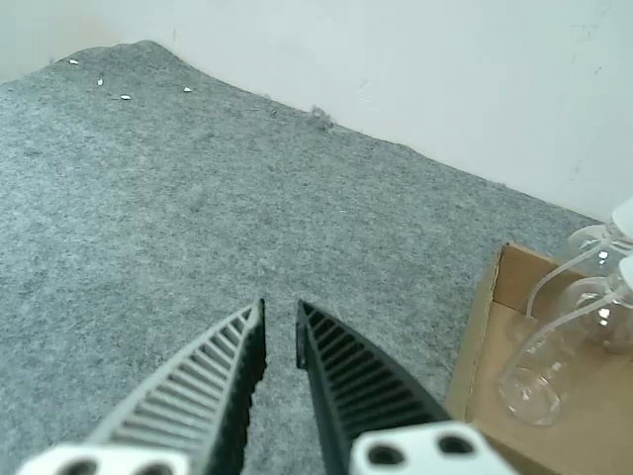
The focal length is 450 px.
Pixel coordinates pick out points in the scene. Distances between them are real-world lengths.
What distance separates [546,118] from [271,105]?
0.304 meters

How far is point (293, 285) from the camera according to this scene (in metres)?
0.348

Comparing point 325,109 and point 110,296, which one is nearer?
point 110,296

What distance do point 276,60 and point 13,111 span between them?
290mm

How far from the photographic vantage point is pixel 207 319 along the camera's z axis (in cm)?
31.2

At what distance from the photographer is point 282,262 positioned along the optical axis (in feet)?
1.190

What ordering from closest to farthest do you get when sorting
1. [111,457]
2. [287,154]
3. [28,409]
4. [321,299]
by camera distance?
[111,457] → [28,409] → [321,299] → [287,154]

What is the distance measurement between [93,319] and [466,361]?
246mm

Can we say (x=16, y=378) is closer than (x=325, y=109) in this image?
Yes

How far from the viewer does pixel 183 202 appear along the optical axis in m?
0.391

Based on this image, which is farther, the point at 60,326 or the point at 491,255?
the point at 491,255

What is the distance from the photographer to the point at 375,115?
53.7 centimetres

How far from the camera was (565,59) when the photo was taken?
0.429m

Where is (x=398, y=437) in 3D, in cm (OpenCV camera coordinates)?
(1.5, 3.5, 7.9)

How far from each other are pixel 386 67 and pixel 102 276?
0.365 m

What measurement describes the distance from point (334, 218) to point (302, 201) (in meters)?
0.036

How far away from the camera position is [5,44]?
732mm

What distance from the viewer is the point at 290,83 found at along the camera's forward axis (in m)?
0.562

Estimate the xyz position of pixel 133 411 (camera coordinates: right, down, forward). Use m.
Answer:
(-0.034, 0.032, 0.084)

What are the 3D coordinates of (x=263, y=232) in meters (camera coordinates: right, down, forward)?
(-0.044, -0.008, 0.384)

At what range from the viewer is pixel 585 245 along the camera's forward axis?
0.996 ft

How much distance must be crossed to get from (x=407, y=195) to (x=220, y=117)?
0.224m

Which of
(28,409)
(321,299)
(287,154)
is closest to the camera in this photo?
(28,409)
